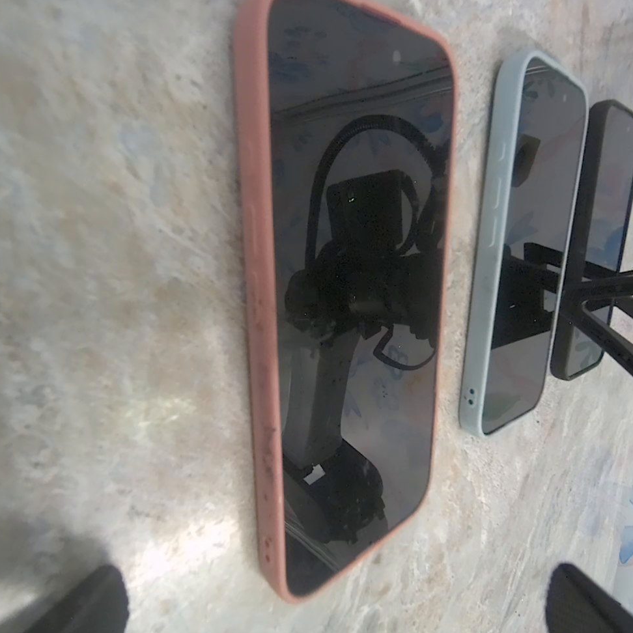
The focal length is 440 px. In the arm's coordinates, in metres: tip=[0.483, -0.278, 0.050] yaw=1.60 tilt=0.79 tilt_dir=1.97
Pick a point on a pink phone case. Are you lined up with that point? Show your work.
Pink phone case: at (253, 15)
Going straight down, the gripper lands at: (249, 521)
Gap right in the picture ≈ 0.000 m
Gap up in the picture ≈ 0.110 m
Picture right, in the arm's axes = (cos(yaw), sin(yaw)) = (cos(1.60), sin(1.60)) = (-0.029, 1.000)
Picture up, in the arm's axes = (-sin(yaw), cos(yaw)) = (-1.000, -0.029)
Move = gap right · picture right + gap up · picture up = 0.000 · (-0.029, 1.000) + 0.110 · (-1.000, -0.029) = (-0.110, -0.003) m
Target = tip + move = (0.483, -0.278) + (-0.110, -0.003) = (0.373, -0.281) m
Length of the move = √((-0.110)² + (-0.003)²) = 0.110 m
Lined up (within 0.02 m)? 0.110 ≥ 0.02, so no
